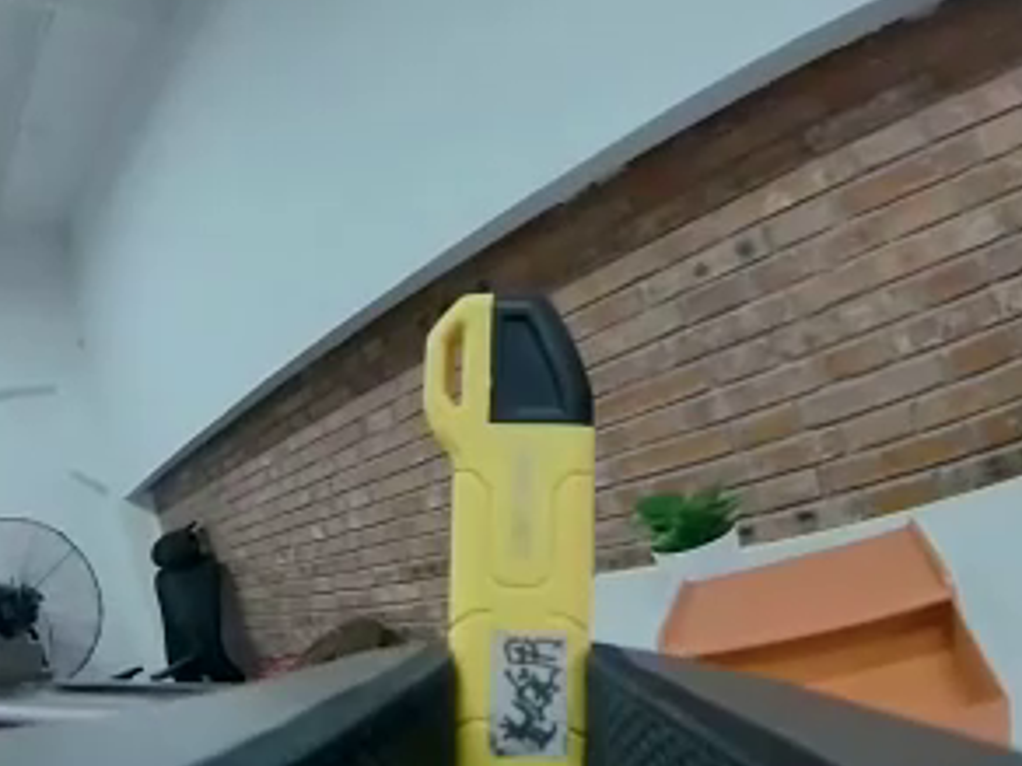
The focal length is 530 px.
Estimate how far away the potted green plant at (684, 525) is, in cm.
64.7
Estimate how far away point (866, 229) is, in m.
0.75
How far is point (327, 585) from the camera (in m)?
1.69
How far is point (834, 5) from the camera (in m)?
0.61
